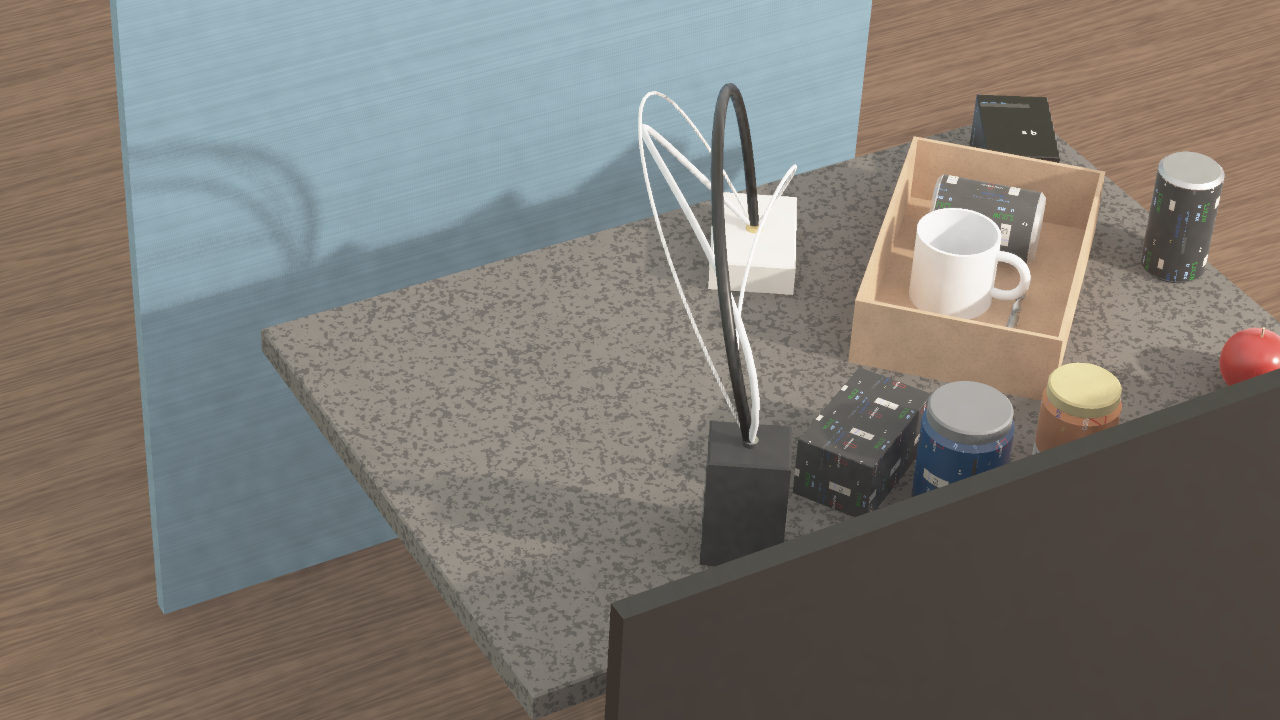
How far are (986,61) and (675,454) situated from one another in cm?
194.9

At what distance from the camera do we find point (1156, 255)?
2868mm

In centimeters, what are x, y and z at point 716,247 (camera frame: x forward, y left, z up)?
(242.8, -6.6, 9.6)

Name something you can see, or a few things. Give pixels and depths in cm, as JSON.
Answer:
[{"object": "mug", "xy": [960, 264], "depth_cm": 276.7}, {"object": "jar", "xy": [962, 434], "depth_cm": 249.5}]

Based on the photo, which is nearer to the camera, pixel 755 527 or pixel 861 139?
pixel 755 527

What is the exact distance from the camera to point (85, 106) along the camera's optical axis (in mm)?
4211

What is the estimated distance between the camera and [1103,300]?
285.2cm

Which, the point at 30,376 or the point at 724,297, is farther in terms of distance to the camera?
the point at 30,376

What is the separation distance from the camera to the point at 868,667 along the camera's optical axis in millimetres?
2321

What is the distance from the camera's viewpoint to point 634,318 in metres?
2.793

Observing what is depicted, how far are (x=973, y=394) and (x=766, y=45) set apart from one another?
90.1 centimetres

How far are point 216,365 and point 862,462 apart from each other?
939 mm

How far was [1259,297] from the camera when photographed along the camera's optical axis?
3.965 metres

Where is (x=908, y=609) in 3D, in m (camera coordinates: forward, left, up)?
(2.304, -0.218, -0.203)

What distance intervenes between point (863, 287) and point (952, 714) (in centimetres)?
48.3

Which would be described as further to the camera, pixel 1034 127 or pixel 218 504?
pixel 218 504

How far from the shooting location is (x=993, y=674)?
2.419 m

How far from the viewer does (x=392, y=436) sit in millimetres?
2632
